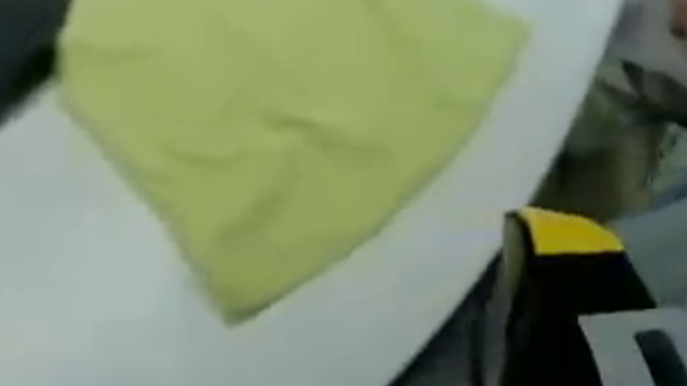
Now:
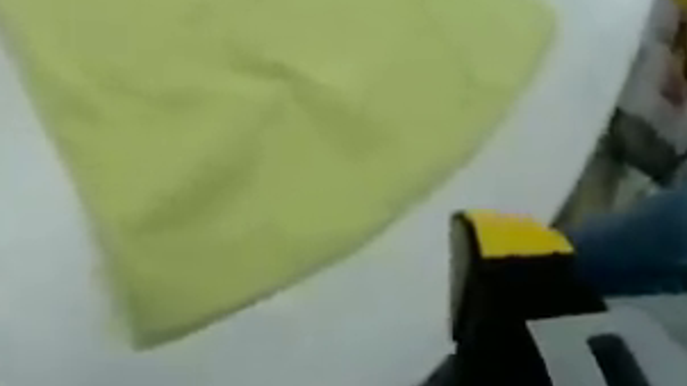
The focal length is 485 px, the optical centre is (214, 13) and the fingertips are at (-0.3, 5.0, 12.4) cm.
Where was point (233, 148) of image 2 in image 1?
[273, 182]
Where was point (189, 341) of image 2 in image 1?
[266, 314]
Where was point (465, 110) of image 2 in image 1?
[447, 122]
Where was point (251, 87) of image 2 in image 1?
[279, 139]
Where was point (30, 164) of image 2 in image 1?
[131, 220]
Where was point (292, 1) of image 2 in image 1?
[300, 69]
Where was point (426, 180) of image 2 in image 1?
[421, 177]
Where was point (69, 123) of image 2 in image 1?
[154, 187]
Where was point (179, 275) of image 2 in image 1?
[249, 272]
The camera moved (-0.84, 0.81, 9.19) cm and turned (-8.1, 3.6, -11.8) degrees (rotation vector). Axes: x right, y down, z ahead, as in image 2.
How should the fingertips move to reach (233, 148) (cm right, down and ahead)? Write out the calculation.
In image 1: (273, 182)
Lens distortion: too large to triangulate
Depth by eye ~ 20.9 cm
Right of the camera ~ 0.8 cm
Down from the camera ~ 6.0 cm
Offset = (right, down, depth) - fingertips = (0.8, 6.0, 20.9) - (-0.3, 5.0, 12.4) = (1.1, 1.0, 8.5) cm
If I closed now, would that point be between the fingertips? no
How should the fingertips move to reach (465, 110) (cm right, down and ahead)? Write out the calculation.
In image 1: (447, 122)
Lens distortion: significant, but it mostly cancels in the depth
Corrected for the turn = (447, 122) rotated by (8.1, -3.6, 11.8) degrees = (386, 90)
Disparity in x = 386 - 465 = -79 px
Pixels from centre = 386 - 214 = 172 px
Depth = (focal length * move right - pixels from centre * move ahead) / disparity = (485 * (-0.84) - 172 * 9.19) / (-79) = (-407.4 - 1580.68) / (-79) = -1988.08 / (-79) = 25.2 cm
Right of the camera ~ 14.6 cm
Down from the camera ~ 5.7 cm
Offset = (right, down, depth) - fingertips = (14.6, 5.7, 25.2) - (-0.3, 5.0, 12.4) = (14.9, 0.7, 12.8) cm
If I closed now, would that point be between the fingertips? no
